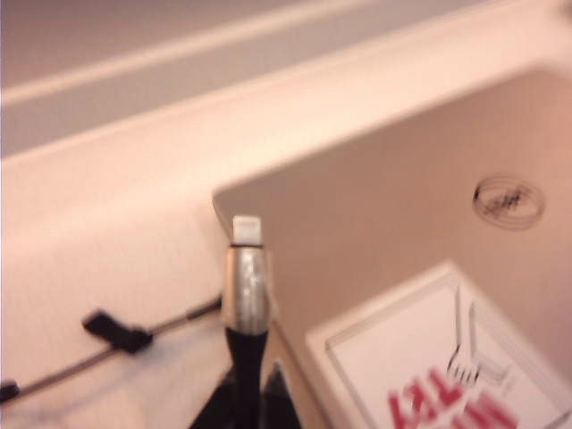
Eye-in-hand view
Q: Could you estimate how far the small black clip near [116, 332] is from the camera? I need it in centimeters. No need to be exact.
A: 23 centimeters
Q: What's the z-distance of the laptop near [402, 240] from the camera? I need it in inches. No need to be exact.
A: 10 inches
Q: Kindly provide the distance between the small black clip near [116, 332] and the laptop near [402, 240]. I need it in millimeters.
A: 173 millimeters
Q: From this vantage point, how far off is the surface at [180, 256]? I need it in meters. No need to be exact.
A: 0.27 meters
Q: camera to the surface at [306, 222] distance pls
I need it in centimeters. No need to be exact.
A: 26 centimeters
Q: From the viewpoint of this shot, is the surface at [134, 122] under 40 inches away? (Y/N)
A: Y
